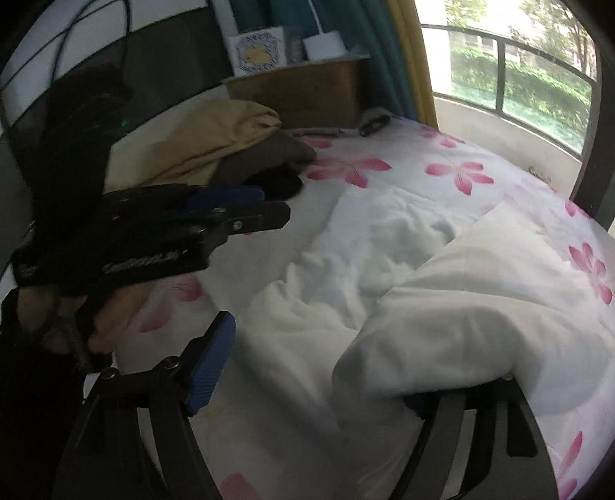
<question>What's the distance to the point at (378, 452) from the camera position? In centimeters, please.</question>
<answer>10.1</answer>
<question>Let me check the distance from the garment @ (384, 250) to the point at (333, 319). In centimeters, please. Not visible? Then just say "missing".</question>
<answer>7.8</answer>
